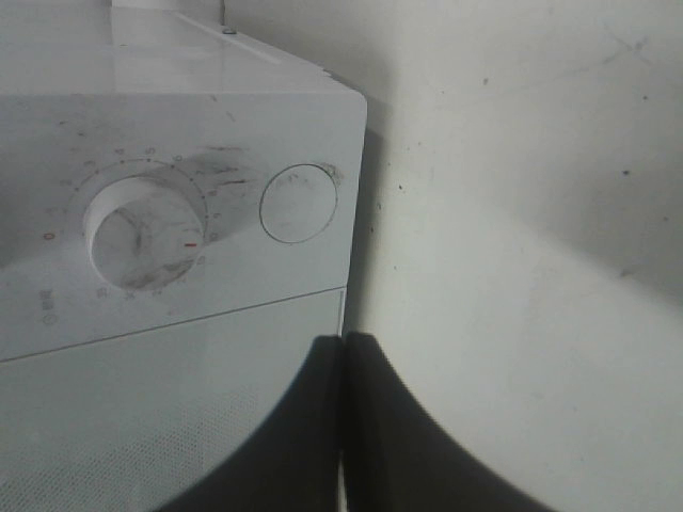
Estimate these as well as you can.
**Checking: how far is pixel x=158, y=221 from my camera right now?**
17.9 centimeters

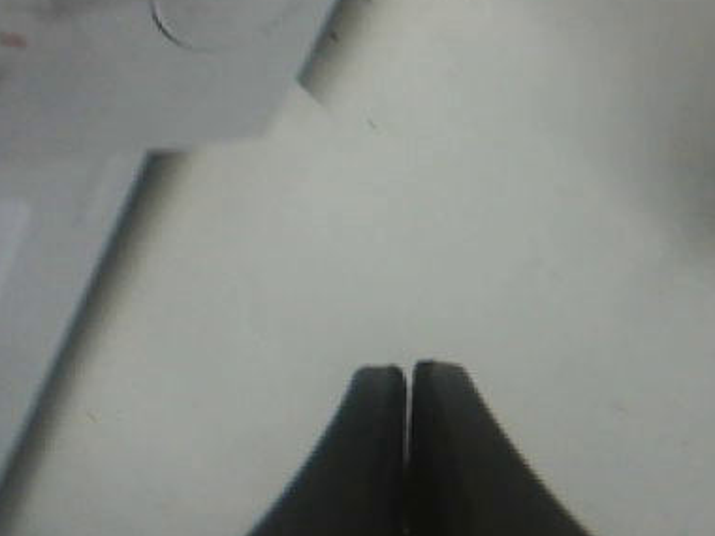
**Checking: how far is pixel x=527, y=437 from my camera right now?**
20.2 centimeters

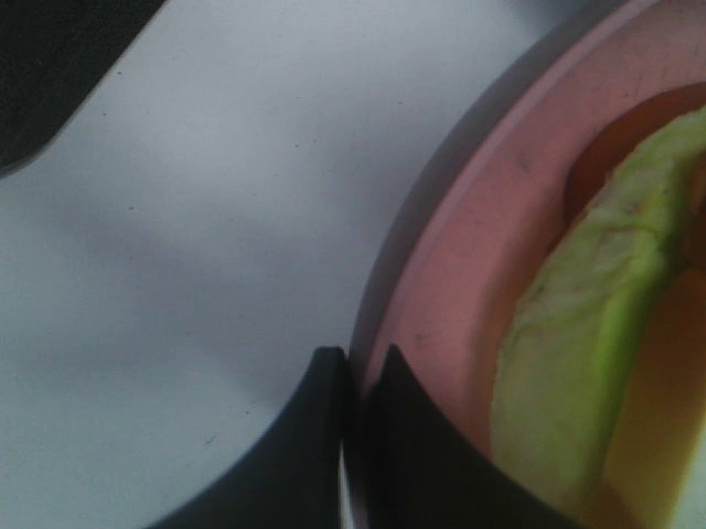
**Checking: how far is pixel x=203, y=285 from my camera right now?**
24.6 centimeters

